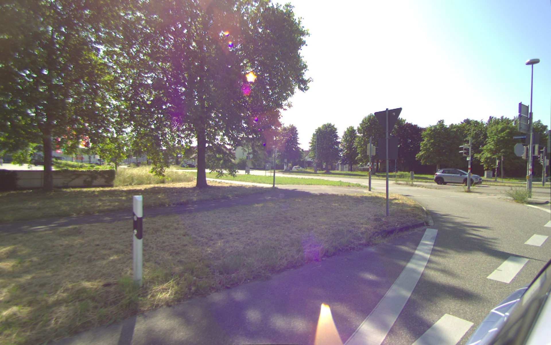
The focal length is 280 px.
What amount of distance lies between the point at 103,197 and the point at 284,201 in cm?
1030

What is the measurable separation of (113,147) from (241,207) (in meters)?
15.2

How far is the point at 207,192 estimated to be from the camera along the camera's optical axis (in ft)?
54.5

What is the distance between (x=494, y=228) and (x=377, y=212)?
279 cm

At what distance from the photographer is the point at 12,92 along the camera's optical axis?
11.1 metres

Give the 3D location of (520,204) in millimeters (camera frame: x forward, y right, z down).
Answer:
(12298, 10746, 1475)

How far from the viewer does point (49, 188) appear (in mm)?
17393

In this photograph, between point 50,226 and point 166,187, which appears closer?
point 50,226

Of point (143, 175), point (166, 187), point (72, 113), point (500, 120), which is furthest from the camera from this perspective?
point (500, 120)

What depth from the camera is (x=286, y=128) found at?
70.8 meters

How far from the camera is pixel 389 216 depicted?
7.84 meters

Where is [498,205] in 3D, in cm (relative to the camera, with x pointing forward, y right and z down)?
(1176, 934, 146)

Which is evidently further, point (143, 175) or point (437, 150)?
point (437, 150)

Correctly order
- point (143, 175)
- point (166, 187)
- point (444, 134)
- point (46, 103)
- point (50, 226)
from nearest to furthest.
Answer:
point (50, 226)
point (46, 103)
point (166, 187)
point (143, 175)
point (444, 134)

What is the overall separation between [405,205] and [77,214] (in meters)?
11.3

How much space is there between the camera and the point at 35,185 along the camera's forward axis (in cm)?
1889

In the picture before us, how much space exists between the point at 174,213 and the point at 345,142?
2705 inches

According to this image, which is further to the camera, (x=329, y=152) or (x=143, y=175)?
(x=329, y=152)

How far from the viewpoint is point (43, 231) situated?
6439 millimetres

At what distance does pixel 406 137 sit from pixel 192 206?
68.2 m

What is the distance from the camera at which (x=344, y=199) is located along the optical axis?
1283cm

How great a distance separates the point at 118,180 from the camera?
23.4m

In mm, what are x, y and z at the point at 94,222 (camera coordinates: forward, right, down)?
(7931, -4944, 1420)
